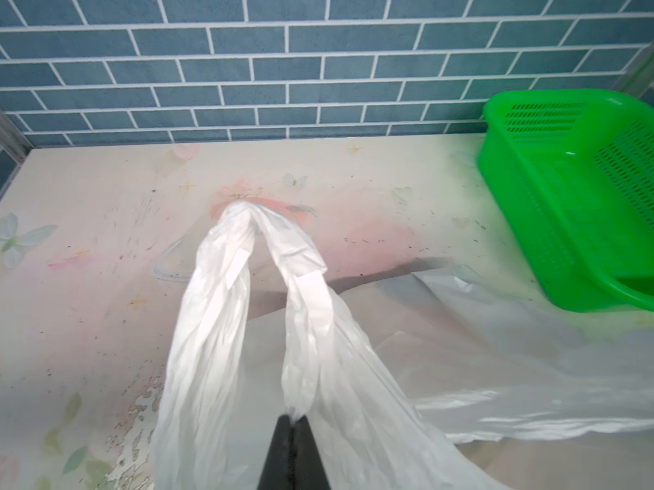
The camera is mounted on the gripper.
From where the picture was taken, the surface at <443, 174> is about 55 cm away.
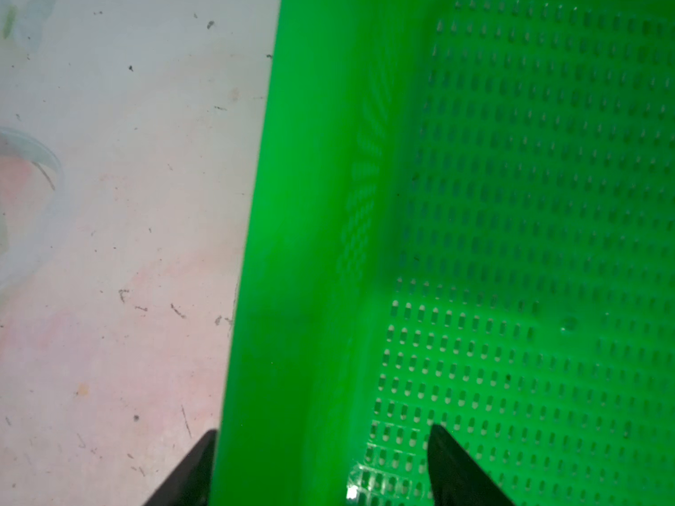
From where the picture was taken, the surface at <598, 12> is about 15 cm away.
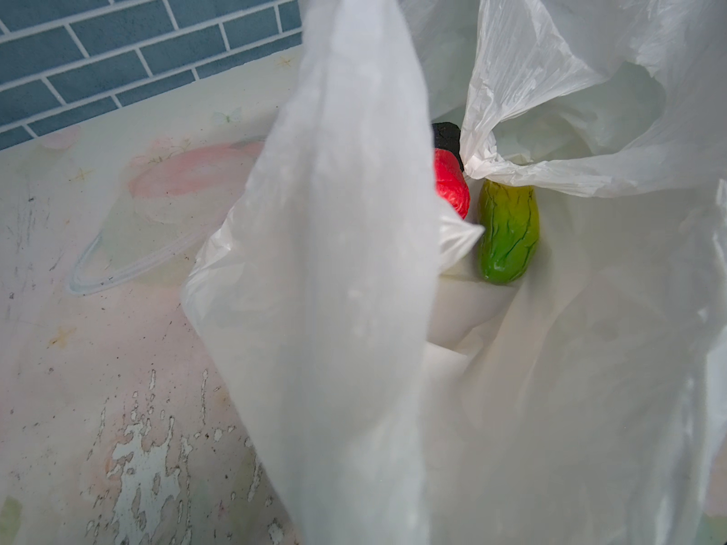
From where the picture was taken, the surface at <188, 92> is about 47 cm away.
